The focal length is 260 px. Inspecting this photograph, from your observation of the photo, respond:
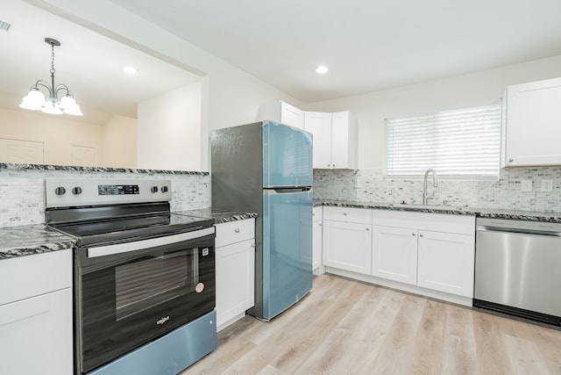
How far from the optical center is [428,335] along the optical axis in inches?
78.8

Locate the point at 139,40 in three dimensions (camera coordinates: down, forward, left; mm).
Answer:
(-1098, 1987, 1056)

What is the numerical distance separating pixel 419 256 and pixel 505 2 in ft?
6.98

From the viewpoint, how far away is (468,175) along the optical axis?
2963mm

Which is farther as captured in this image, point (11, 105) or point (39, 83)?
point (11, 105)

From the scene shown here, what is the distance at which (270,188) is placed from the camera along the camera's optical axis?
212cm

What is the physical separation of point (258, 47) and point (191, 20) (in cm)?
63

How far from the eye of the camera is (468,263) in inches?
95.9

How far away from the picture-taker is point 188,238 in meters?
1.58

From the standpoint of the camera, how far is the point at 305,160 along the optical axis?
2549mm

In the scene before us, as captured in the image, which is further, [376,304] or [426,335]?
[376,304]

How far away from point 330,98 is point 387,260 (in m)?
2.36

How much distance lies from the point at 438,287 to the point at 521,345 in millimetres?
724

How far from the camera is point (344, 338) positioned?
197cm

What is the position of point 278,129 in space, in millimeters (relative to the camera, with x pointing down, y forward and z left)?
(-473, 2164, 18)

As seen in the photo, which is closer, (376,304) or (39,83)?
(376,304)

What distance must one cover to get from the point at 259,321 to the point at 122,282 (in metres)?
1.25

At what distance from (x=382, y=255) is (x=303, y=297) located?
3.19ft

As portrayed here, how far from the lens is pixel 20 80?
354 cm

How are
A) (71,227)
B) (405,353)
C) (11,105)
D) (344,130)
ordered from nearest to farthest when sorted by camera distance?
(71,227), (405,353), (344,130), (11,105)

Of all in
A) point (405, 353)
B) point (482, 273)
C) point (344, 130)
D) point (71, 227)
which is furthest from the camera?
point (344, 130)

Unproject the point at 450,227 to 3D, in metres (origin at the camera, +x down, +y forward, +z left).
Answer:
(0.38, 2.50, -1.61)

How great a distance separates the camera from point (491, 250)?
234 centimetres
